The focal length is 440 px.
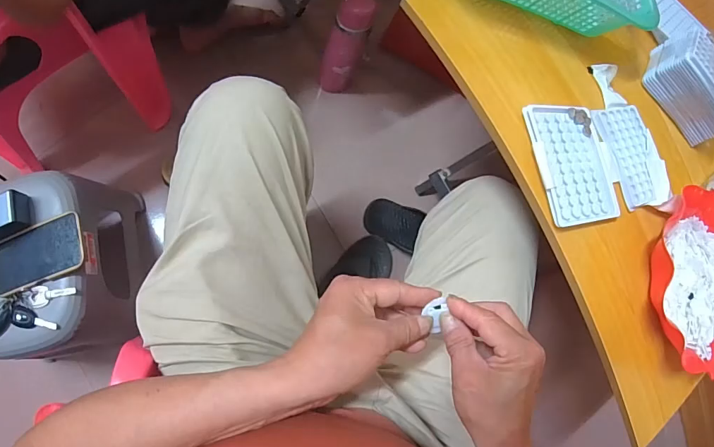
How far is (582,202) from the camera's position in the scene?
1.367 ft

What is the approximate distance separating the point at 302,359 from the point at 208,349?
111mm

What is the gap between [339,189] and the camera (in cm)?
90.1

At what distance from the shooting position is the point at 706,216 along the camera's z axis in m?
0.435

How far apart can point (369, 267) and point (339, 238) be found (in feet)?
0.284

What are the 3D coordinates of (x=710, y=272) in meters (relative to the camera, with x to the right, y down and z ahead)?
(0.454, 0.038, 0.420)

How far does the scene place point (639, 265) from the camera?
17.06 inches

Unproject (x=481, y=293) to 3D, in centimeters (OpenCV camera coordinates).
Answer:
(13.8, 7.5, 46.5)

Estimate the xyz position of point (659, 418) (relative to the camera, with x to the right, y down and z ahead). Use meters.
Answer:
(0.391, 0.230, 0.413)

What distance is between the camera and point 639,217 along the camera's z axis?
1.469 ft

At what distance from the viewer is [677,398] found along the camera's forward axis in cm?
42.6

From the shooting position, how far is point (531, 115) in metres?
0.414

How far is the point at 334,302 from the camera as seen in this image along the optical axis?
0.313 meters

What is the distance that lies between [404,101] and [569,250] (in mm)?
676

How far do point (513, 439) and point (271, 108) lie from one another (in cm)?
37.1

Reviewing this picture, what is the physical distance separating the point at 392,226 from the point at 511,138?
1.614 ft

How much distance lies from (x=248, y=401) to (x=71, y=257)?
372 millimetres

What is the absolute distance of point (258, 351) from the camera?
374 mm
